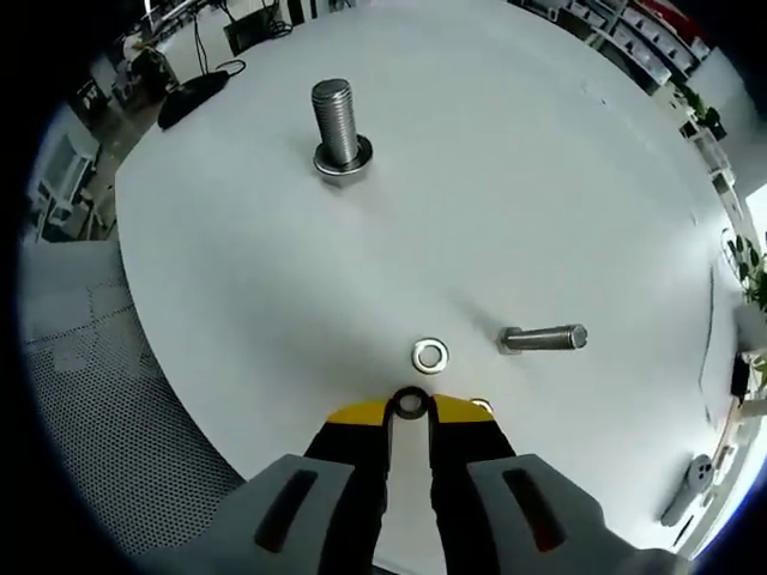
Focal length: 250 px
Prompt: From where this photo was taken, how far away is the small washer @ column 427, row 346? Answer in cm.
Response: ~12.9 centimetres.

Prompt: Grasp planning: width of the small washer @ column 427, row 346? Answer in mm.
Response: ~20 millimetres.

